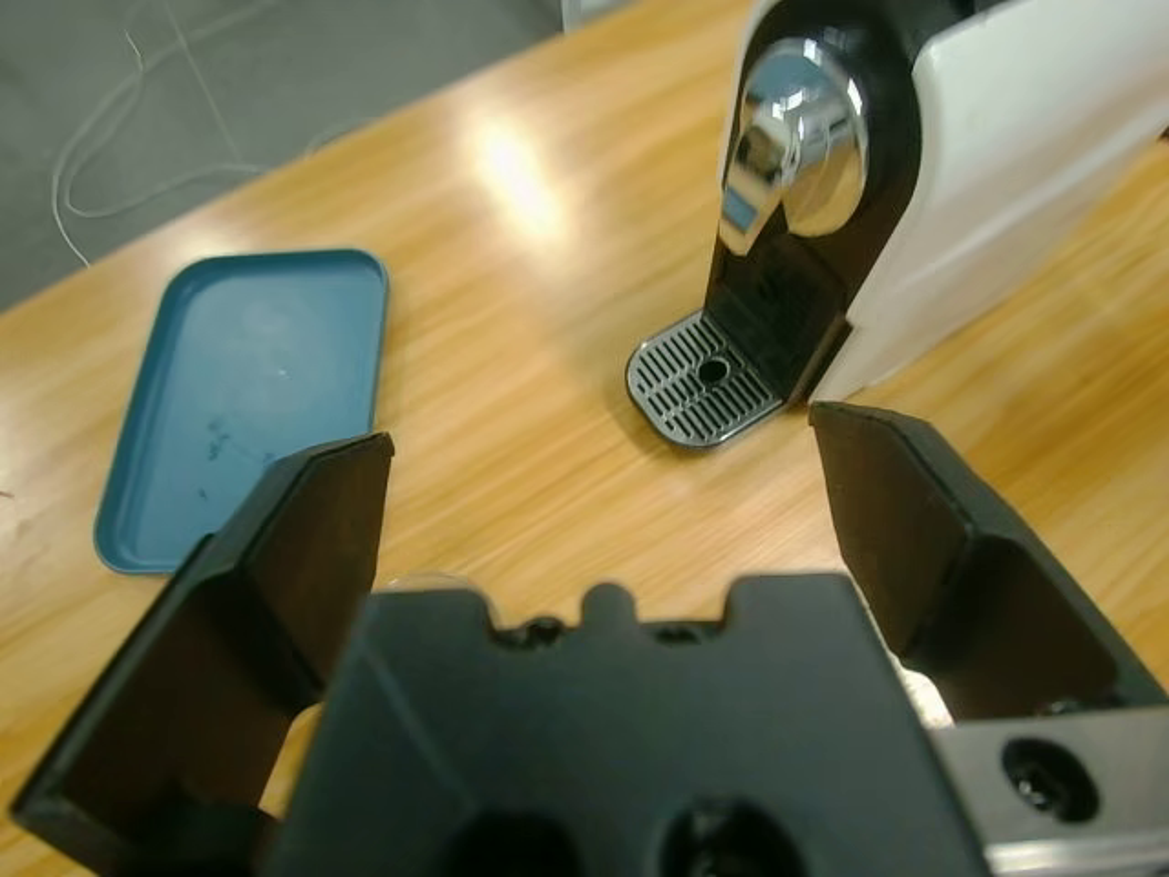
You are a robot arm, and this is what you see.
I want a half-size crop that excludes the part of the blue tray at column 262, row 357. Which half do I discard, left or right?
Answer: Left
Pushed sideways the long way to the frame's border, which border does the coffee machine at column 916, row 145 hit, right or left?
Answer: Left
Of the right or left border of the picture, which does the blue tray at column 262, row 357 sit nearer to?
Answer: Left
